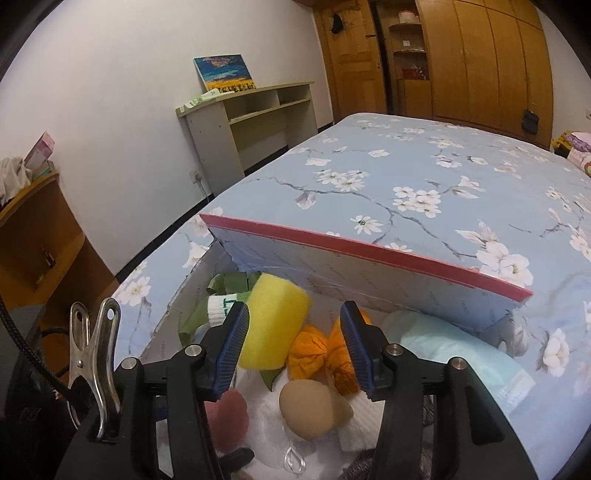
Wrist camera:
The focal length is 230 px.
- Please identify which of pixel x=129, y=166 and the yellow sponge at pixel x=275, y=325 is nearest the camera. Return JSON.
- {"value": "yellow sponge at pixel x=275, y=325"}
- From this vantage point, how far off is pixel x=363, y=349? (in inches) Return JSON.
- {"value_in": 3.1}
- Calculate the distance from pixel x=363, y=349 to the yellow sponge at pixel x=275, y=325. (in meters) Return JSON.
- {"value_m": 0.078}
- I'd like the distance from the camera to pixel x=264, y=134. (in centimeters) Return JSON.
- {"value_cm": 182.6}
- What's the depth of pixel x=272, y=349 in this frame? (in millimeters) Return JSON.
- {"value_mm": 147}
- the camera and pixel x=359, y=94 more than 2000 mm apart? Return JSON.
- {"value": true}
